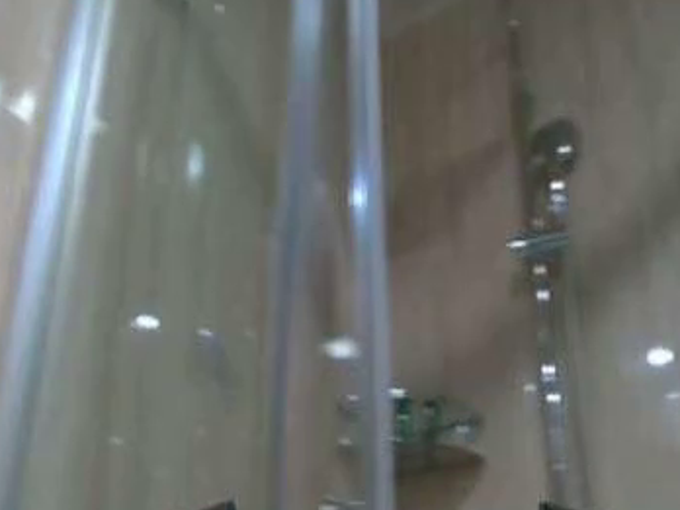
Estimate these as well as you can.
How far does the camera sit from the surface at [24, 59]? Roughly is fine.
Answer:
84 centimetres
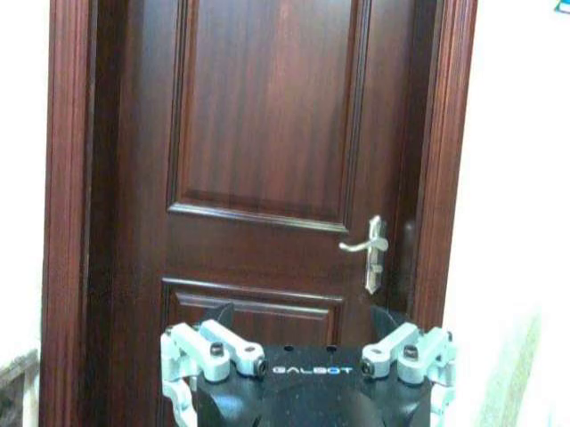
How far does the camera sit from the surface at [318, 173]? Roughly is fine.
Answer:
77 centimetres
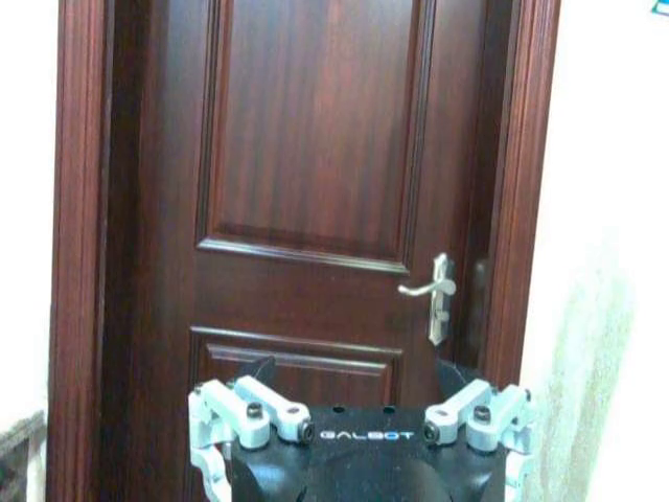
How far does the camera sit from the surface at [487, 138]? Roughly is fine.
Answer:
72 centimetres
